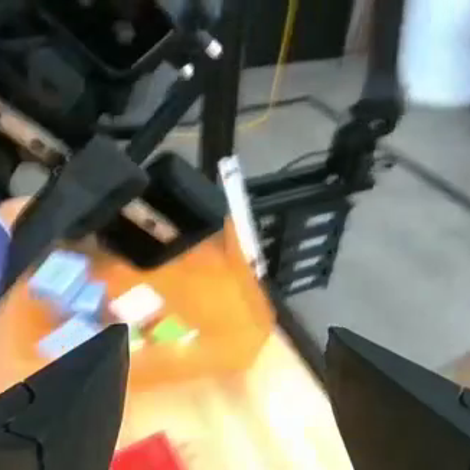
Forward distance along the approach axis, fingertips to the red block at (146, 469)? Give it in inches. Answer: 8.1
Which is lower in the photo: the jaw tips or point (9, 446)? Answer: point (9, 446)
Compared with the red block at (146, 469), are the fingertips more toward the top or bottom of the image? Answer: top
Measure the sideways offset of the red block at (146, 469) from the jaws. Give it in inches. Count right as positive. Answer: -1.6
